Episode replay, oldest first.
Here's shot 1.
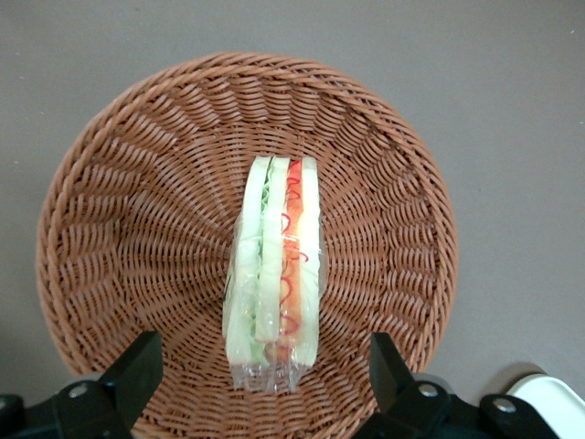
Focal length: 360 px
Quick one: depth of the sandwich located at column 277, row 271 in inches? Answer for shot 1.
approximately 8.0 in
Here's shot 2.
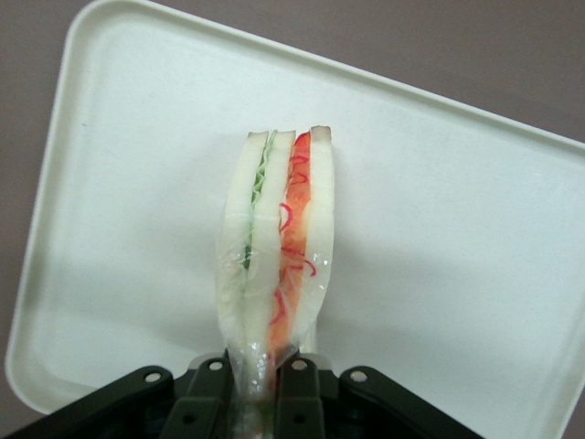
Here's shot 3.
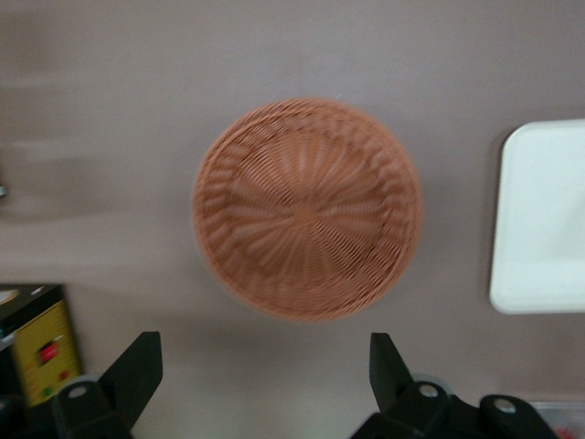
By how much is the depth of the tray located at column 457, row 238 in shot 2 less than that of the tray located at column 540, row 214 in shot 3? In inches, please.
9.5 in
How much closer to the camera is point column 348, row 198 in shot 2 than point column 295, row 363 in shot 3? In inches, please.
13.6 in
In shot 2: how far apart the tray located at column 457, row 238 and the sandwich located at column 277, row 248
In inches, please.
approximately 5.9 in
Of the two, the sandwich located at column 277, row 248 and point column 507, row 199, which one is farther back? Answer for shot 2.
point column 507, row 199
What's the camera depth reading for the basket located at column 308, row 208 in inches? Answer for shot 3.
approximately 19.3 in
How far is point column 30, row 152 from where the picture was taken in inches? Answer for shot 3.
approximately 20.2 in
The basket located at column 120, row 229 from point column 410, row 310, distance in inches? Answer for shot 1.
approximately 9.3 in
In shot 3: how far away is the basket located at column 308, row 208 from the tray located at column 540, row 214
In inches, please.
approximately 12.5 in
